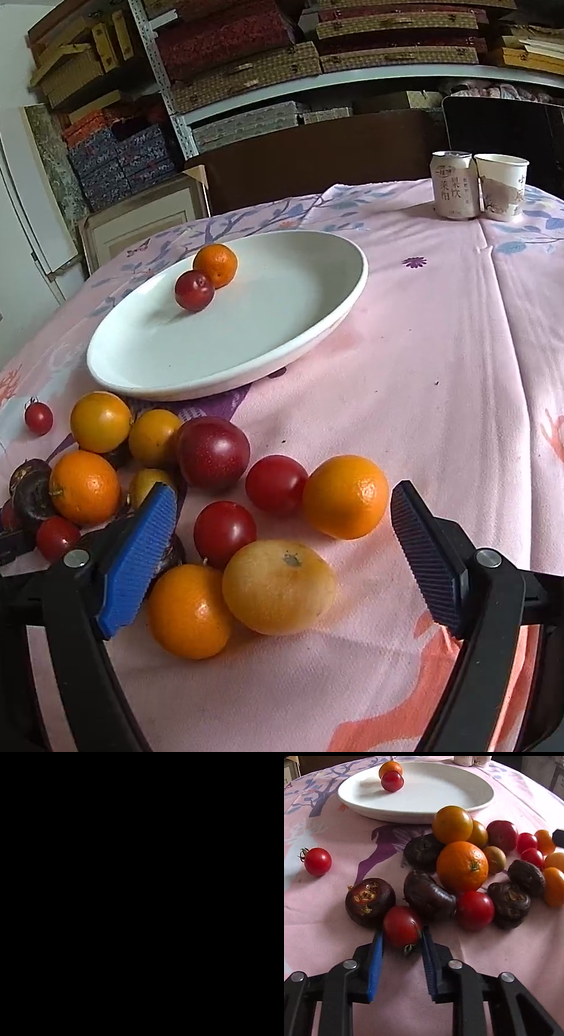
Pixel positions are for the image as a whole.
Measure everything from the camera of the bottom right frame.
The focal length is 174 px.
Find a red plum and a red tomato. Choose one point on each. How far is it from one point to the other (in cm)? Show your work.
Red plum: pixel (392, 781), depth ~ 24.7 cm
Red tomato: pixel (402, 925), depth ~ 10.9 cm
Offset across the image ~ 20.1 cm
Depth offset = 24.7 - 10.9 = 13.8 cm
Total distance = sqrt(offset across the image**2 + depth offset**2) = sqrt(20.1**2 + 13.8**2) = 24.4 cm
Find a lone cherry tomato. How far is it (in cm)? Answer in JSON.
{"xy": [317, 861], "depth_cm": 15.8}
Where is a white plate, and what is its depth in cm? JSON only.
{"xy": [461, 796], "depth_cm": 25.5}
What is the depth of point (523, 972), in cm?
10.1
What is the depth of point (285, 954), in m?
0.120
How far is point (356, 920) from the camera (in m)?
0.126
